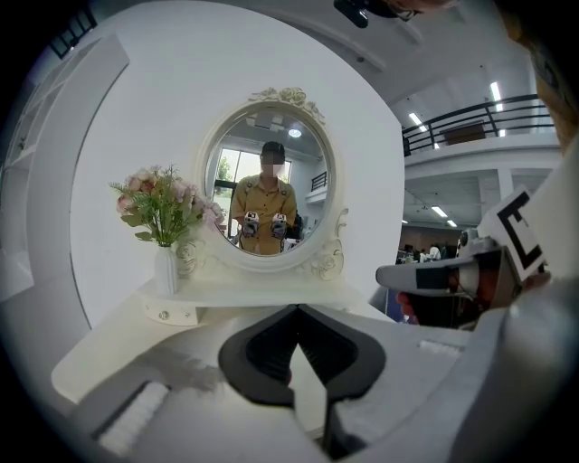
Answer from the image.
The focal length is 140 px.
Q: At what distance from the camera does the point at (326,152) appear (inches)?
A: 19.3 in
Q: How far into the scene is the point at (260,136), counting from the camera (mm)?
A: 425 mm
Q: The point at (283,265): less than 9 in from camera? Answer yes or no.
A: No
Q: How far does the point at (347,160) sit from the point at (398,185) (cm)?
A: 48.4 cm
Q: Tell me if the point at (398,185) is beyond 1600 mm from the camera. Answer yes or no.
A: No
